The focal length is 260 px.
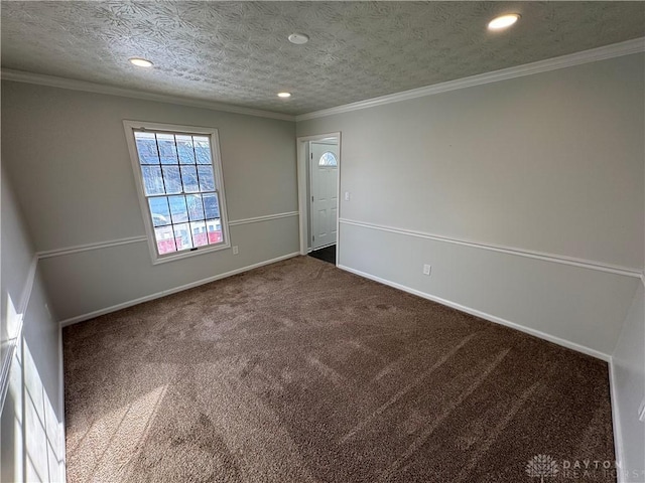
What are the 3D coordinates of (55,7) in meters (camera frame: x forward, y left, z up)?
(1.28, 1.32, 1.16)

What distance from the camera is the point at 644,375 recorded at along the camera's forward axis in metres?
1.39

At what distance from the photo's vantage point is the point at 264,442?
1.54 meters

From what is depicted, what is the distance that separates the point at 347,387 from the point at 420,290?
1.74 metres

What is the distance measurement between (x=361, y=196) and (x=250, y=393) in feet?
8.75

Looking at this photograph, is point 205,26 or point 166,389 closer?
point 205,26

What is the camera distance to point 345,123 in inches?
139

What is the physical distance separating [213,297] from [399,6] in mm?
3240

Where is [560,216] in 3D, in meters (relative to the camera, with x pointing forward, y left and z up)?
(2.14, -1.97, 0.20)

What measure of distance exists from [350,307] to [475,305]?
134cm

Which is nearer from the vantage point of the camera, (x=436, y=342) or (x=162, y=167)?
(x=436, y=342)

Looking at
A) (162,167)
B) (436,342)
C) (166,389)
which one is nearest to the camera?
(166,389)

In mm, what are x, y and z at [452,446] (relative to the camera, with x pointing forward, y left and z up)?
(1494, -747, -1183)

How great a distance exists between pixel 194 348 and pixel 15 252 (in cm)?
139

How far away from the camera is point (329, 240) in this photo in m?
5.36

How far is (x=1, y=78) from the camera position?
6.82 feet

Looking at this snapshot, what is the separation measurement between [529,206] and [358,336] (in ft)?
6.32

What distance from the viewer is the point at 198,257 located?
354 centimetres

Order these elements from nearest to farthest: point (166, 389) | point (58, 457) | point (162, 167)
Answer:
point (58, 457) < point (166, 389) < point (162, 167)

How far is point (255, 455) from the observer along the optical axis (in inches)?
57.7

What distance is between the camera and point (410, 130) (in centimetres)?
291

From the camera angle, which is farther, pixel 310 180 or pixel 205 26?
pixel 310 180

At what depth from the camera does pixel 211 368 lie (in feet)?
6.90
